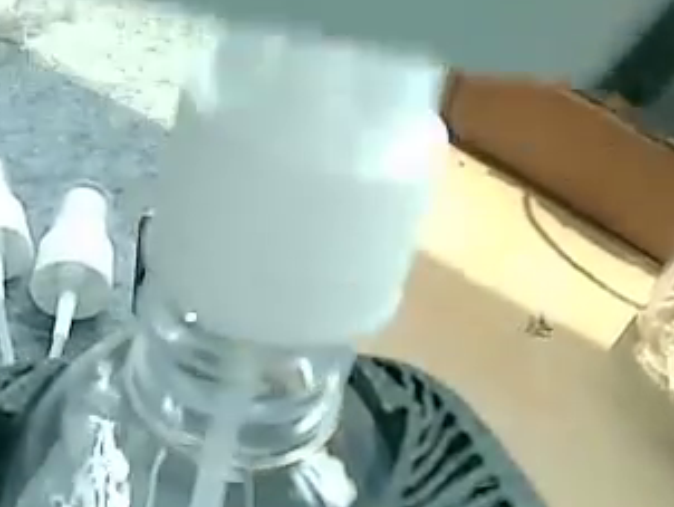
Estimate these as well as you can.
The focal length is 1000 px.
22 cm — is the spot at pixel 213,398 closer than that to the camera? yes
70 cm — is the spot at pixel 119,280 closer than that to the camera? yes
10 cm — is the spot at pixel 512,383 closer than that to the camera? no
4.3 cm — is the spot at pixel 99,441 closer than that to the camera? no
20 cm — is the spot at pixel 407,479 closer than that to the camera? yes
